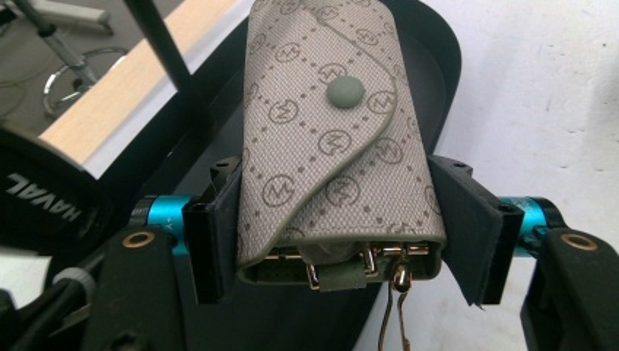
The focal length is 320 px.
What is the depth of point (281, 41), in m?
0.10
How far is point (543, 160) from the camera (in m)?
0.19
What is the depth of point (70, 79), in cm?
113.9
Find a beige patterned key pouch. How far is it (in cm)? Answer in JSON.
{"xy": [340, 218], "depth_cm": 7.3}
